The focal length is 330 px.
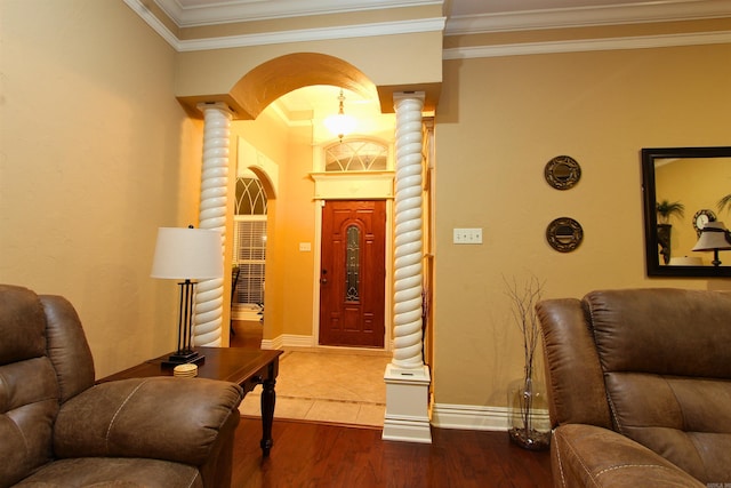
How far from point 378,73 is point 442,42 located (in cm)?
55

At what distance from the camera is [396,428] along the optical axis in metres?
2.20

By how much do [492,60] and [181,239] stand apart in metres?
2.49

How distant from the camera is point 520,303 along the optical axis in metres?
2.41

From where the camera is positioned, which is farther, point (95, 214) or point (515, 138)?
point (515, 138)

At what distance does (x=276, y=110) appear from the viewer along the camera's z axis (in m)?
4.18

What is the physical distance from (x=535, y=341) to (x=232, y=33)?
124 inches

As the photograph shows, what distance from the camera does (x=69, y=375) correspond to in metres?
1.22

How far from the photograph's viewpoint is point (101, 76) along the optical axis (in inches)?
73.6

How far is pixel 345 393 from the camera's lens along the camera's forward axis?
2.98 meters

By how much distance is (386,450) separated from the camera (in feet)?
6.70

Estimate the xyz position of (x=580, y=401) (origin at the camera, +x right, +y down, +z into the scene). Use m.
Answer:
(0.73, 0.54, 1.12)

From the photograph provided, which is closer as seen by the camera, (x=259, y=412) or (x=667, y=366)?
(x=667, y=366)

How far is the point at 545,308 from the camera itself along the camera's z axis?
128 cm

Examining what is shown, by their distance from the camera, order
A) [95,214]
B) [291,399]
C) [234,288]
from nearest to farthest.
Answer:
[95,214] < [291,399] < [234,288]

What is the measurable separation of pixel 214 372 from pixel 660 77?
11.5 feet

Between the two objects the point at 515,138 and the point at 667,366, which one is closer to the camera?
the point at 667,366

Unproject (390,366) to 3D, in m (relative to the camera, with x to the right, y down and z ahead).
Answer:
(0.18, 0.87, 2.35)

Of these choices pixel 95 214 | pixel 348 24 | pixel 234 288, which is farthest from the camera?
pixel 234 288

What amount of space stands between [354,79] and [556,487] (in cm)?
260

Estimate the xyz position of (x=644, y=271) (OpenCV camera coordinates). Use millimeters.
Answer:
(1968, 193, 2322)

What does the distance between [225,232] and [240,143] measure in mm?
1162

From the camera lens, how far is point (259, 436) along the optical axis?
2.19 metres
